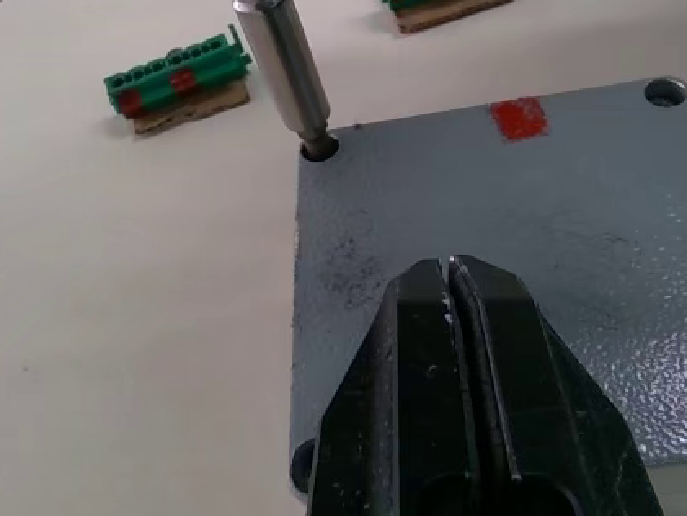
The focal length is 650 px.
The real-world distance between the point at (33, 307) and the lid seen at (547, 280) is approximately 0.16 m.
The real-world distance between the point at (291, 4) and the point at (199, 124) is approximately 0.13 m.
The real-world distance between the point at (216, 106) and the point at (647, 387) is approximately 0.18 m.
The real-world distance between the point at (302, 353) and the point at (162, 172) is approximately 0.13 m.
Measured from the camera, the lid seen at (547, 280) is 0.11 m away.
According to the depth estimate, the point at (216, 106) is 0.22 m from the camera.
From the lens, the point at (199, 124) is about 0.23 m away.
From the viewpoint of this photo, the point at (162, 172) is 0.22 m away.
